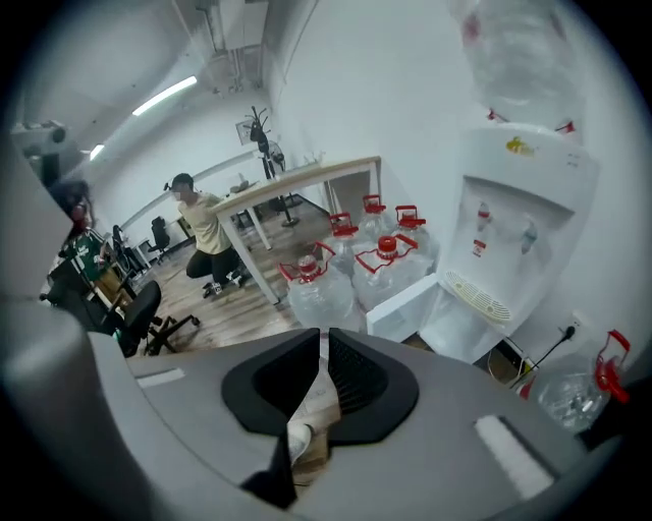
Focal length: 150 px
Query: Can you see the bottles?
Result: Yes.
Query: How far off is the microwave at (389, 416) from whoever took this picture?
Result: No microwave in view.
